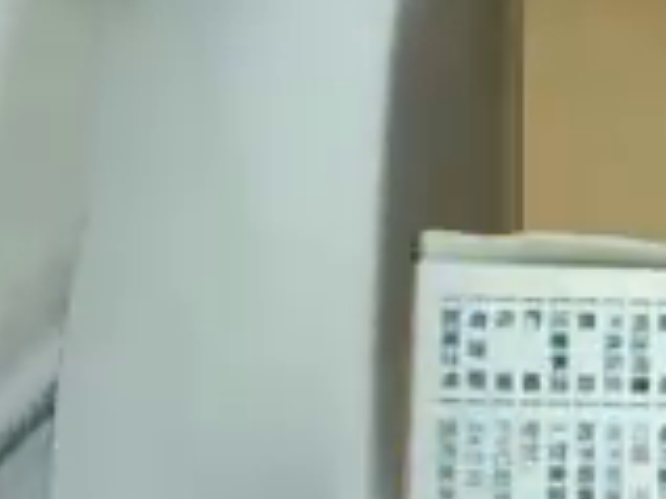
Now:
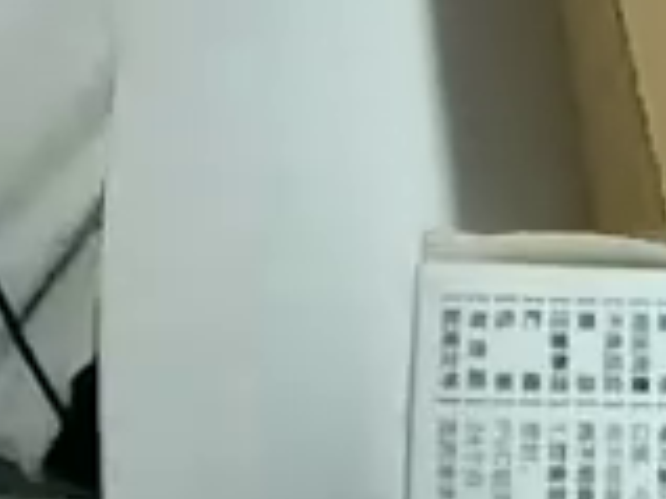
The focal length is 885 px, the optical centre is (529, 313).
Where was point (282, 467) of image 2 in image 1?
out of view
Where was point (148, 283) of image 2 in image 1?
out of view
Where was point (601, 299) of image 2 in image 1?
moved
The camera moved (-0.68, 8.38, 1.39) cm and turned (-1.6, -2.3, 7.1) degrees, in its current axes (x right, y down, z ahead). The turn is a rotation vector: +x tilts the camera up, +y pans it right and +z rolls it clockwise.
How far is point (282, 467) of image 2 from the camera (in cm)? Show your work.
In image 1: out of view, so can't triangulate
Depth by eye ≈ 22.7 cm
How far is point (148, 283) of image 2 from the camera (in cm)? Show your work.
In image 1: out of view, so can't triangulate
Depth by eye ≈ 23.4 cm
